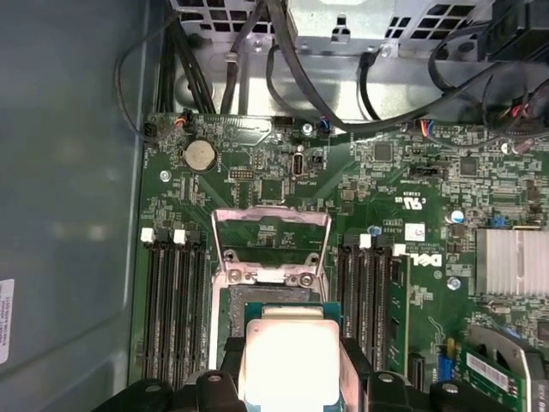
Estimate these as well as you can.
3D distance between the spot at pixel (124, 96) and the spot at pixel (413, 63): 20.1 cm.
the spot at pixel (537, 251) camera range: 21.5 cm.
camera-to-spot at pixel (501, 240) distance: 21.6 cm.
nearer of the spot at pixel (124, 96) and the spot at pixel (306, 308): The spot at pixel (306, 308).
the spot at pixel (104, 270) distance to camera: 19.1 cm.
